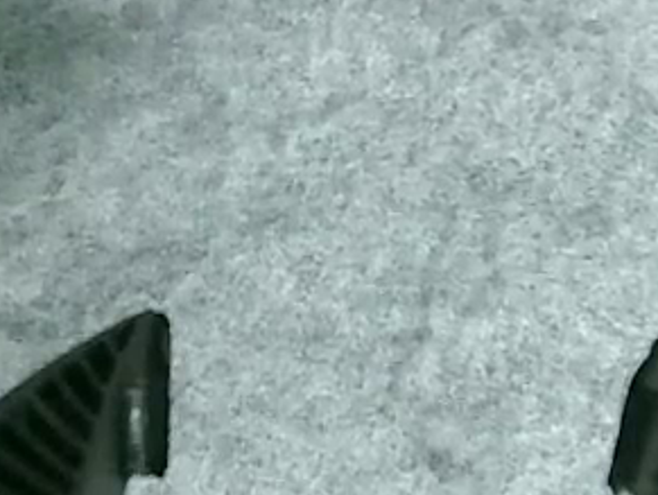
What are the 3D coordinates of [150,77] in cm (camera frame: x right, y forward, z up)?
(-4.0, 22.5, 3.8)

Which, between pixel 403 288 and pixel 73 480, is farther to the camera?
pixel 403 288

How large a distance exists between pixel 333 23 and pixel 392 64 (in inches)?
0.67

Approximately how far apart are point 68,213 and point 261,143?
4.6cm

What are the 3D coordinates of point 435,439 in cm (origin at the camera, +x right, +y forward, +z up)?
(2.4, 23.9, -4.3)

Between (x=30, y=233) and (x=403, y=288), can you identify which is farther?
(x=403, y=288)

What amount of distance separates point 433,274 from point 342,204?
27 millimetres

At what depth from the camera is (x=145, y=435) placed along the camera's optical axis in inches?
4.57

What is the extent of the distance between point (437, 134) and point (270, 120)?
4.1 centimetres

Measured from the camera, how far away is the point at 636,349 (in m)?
0.25

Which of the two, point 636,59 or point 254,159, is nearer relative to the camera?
point 254,159

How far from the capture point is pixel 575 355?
24.8 cm

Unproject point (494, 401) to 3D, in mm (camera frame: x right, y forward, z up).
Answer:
(38, 243, -35)

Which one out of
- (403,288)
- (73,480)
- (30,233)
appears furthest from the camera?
(403,288)

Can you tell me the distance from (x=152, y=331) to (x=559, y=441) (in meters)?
0.15

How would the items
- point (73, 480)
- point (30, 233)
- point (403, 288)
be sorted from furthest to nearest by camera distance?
point (403, 288)
point (30, 233)
point (73, 480)

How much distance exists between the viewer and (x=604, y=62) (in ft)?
0.83

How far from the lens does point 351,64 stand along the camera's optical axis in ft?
0.78

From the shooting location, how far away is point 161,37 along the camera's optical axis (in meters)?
0.23

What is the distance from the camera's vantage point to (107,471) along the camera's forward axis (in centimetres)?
10.8

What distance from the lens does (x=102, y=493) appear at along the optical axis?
106mm

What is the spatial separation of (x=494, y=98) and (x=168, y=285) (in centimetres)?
9.0

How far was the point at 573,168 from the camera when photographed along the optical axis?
251 mm
